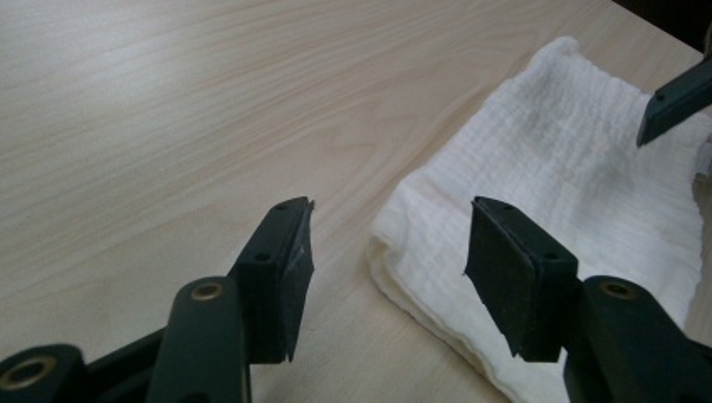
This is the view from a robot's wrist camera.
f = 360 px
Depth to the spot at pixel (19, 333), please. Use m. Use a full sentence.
The camera is separated from the spot at pixel (19, 333) by 0.113 metres.
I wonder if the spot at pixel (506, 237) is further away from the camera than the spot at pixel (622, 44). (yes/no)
No.
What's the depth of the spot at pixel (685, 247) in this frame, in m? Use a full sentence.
Relative to the camera, the spot at pixel (685, 247) sits at a depth of 0.214 metres.
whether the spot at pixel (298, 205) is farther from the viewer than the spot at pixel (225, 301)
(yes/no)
Yes.
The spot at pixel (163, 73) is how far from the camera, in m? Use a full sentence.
From the lens, the spot at pixel (163, 73) is about 0.189 metres away.
